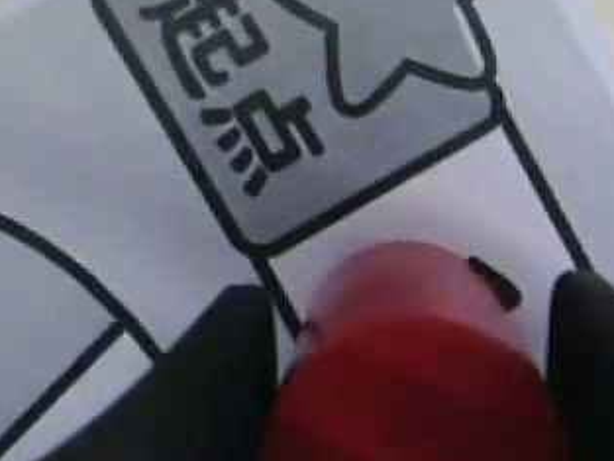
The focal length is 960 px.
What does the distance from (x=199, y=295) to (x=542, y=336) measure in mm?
56

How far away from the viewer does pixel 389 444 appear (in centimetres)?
10.2

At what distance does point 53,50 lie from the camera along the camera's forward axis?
6.13 inches

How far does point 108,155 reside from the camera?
15.7cm

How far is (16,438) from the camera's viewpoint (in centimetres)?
16.5

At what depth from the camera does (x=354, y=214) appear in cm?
15.6

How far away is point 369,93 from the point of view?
15.3cm

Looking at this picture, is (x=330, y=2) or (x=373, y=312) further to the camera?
(x=330, y=2)

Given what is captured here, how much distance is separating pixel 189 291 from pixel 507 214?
0.173 feet

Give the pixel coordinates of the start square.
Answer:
(316, 65)

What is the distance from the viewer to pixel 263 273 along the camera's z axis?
0.159 m

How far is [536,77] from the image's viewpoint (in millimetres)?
151

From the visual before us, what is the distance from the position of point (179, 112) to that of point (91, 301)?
33mm

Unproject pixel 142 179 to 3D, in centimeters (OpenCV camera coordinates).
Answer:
(-2.6, -0.8, 15.8)

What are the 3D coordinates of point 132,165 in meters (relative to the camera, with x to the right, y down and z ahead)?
(-0.028, -0.011, 0.157)

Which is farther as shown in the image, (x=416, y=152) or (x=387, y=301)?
(x=416, y=152)

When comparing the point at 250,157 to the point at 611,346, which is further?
the point at 250,157

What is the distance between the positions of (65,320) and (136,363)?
1.3cm
